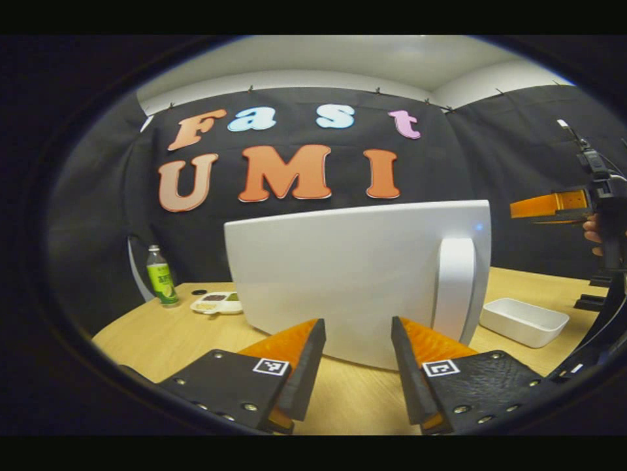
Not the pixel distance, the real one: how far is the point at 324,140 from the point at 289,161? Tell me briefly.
Close to 20.0 centimetres.
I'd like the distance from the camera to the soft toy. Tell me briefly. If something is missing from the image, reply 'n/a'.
n/a
